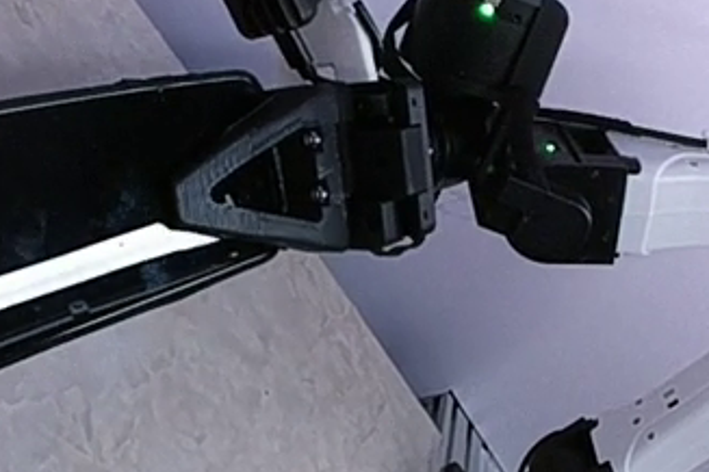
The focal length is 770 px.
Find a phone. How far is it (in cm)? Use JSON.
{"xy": [31, 202], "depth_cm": 21.7}
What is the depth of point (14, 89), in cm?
40.3
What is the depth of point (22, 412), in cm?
30.5
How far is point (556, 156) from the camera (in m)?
0.35
